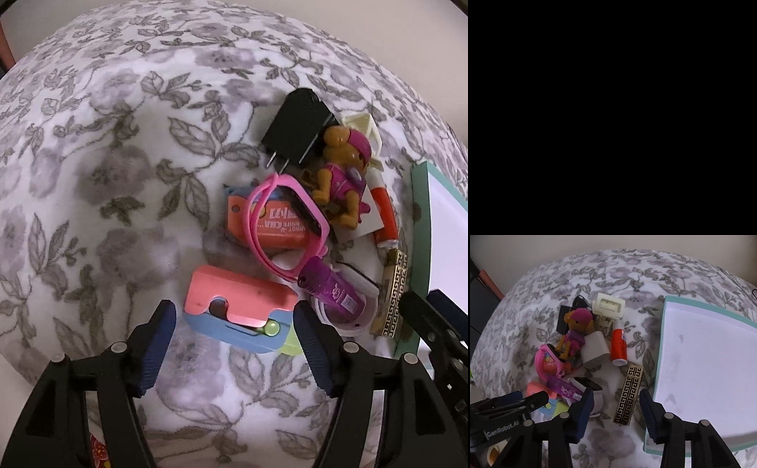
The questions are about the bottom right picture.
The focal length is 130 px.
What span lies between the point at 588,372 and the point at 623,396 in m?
0.07

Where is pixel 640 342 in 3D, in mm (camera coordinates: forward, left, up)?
(194, -41, 15)

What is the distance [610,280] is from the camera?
0.27 m

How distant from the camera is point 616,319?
0.20 meters

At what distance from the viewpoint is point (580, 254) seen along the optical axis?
0.42 m

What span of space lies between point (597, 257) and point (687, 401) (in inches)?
19.51

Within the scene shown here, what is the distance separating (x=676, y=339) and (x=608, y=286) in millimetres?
190

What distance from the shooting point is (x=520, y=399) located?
0.527 ft

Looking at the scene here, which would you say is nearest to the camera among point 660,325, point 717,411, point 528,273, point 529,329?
point 717,411

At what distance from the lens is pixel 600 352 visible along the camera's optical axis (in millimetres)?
171

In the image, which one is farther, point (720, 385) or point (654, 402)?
point (720, 385)

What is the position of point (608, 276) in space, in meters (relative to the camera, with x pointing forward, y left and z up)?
(0.283, 0.014, 0.190)

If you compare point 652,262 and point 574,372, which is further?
point 652,262

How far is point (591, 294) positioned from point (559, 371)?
0.618 ft

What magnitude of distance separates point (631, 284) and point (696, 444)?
0.29 metres

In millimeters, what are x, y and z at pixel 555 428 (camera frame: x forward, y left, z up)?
(61, 35, -46)

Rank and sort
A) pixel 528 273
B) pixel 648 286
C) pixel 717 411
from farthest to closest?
pixel 528 273 > pixel 648 286 > pixel 717 411

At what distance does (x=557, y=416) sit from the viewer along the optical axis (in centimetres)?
7.2

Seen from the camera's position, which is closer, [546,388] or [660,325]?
[546,388]

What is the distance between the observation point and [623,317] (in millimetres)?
221

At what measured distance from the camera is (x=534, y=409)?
4.39 inches

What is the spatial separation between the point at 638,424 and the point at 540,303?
0.38 m

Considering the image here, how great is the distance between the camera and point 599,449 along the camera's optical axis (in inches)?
5.41
